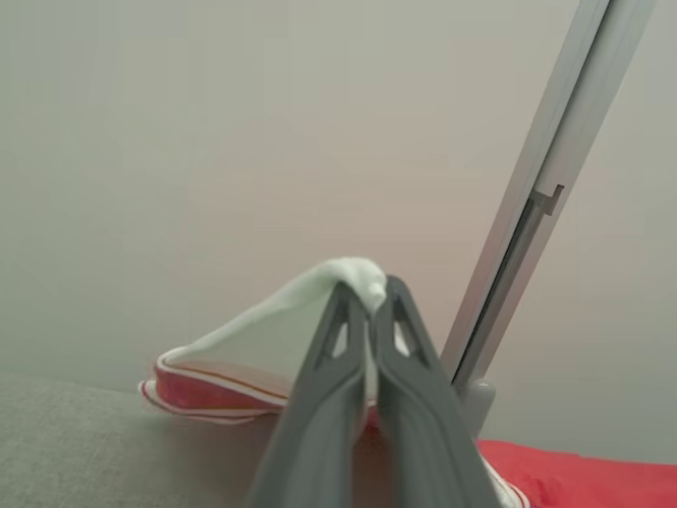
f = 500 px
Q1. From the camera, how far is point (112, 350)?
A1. 56.1cm

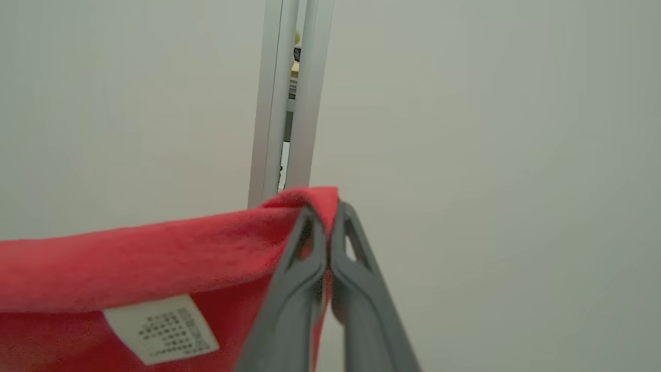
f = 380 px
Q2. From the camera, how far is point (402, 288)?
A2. 49.8cm

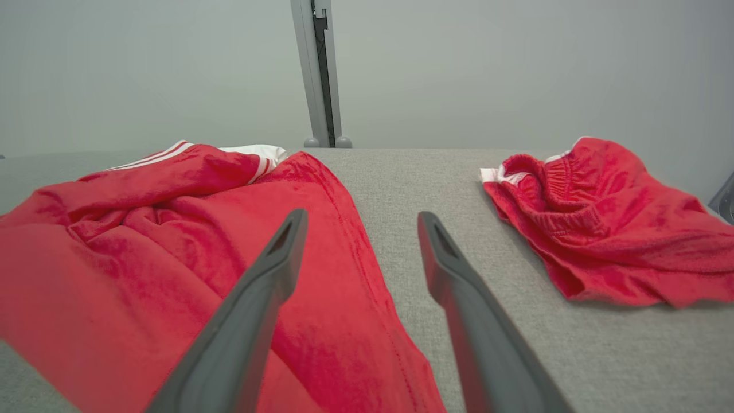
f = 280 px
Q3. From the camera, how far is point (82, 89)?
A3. 62.8cm

